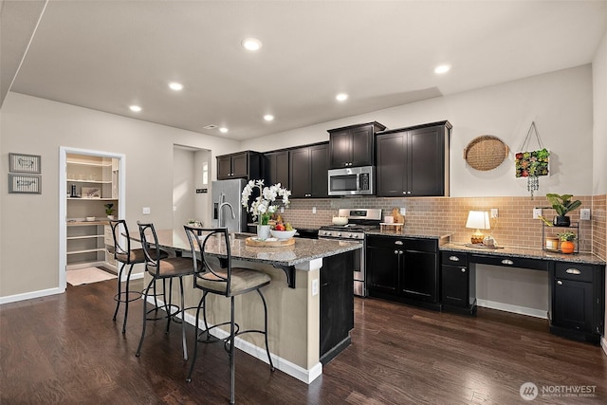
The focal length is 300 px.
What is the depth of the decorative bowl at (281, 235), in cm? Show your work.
Endpoints: (270, 233), (296, 233)
Real size ≈ 23.3 cm
Apparent size = 296 - 270 = 26 px
Depth = focal length × real size / apparent size = 300 × 23.3 / 26 = 268.8 cm
